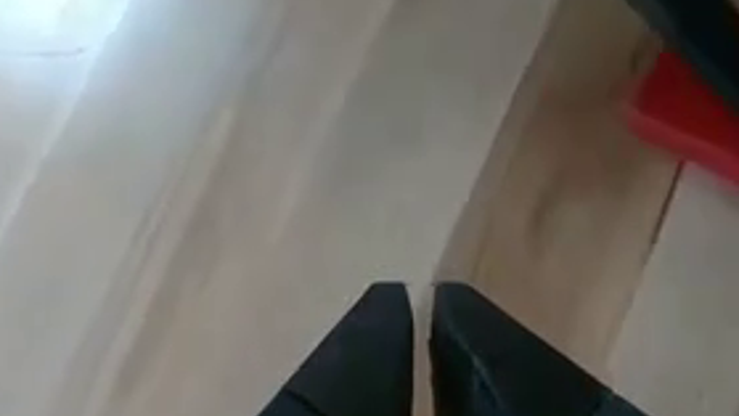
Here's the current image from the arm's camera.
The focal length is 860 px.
> Depth of the surface at 237,107 minus depth of the surface at 353,335? No need to be exact.
about 15 centimeters
> The surface at 205,96 or the surface at 520,192, which one's closer?
the surface at 520,192
> From this vantage point, how far off is the surface at 221,194? No need to be exact.
about 24 centimeters
> I'm wondering how far the surface at 237,107 is from the surface at 221,194. No need to be exact.
about 3 centimeters
> What's the camera's distance to the surface at 218,202? No need to be exact.
about 24 centimeters
> Could you estimate how far the surface at 205,131 is from the camera? No need to be exact.
about 24 centimeters
